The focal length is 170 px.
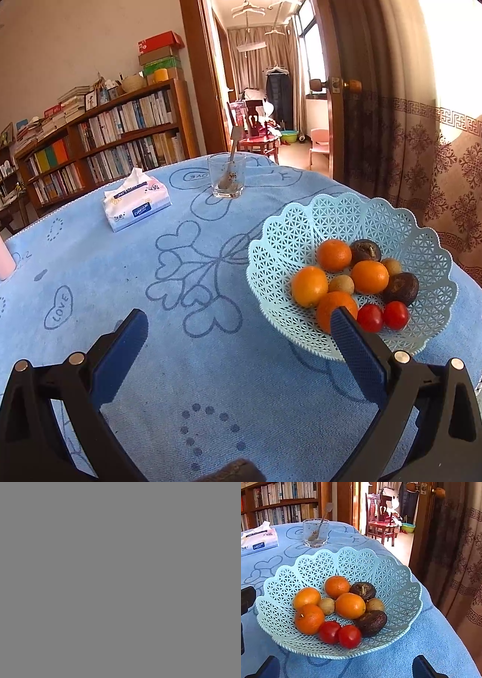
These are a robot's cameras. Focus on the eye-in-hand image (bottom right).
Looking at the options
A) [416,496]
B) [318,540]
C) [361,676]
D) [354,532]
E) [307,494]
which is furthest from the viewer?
[416,496]

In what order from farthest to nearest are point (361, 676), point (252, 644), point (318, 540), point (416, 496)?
point (416, 496)
point (318, 540)
point (252, 644)
point (361, 676)

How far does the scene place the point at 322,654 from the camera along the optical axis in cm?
12.1

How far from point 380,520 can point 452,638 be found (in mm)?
3106

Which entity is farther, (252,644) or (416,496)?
(416,496)

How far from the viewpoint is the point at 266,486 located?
120.9 cm

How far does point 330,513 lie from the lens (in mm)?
1370

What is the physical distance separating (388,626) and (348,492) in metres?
1.42

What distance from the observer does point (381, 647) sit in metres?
0.13

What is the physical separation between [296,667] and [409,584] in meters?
0.18

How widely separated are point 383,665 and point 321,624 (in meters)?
0.09

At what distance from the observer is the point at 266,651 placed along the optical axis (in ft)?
0.55

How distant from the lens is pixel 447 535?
918 millimetres

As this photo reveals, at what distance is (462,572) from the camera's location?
754 millimetres

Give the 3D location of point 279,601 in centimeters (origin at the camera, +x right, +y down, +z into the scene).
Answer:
(-11.9, 2.8, 21.7)

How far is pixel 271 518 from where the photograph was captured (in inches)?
53.91

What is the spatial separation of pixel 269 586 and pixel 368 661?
0.559 ft

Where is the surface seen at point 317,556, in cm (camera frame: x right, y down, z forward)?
(-7.6, -4.3, 28.7)

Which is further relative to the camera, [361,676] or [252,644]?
[252,644]

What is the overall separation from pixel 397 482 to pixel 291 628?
203.46 inches

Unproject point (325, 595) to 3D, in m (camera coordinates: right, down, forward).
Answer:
(-0.059, 0.025, 0.267)

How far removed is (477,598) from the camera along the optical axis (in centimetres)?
55.4

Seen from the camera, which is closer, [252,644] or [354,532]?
[252,644]
